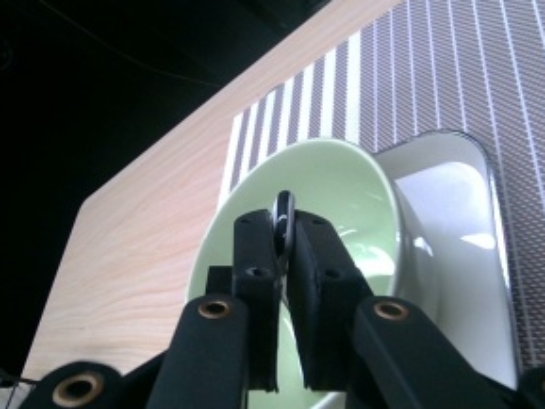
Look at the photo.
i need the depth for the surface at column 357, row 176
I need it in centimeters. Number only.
17.7
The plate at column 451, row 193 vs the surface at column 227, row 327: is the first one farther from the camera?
yes
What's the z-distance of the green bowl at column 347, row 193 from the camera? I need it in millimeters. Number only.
193
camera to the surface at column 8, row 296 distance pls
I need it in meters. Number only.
1.148
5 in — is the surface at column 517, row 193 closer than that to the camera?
no
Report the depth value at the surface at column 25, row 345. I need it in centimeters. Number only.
115.4
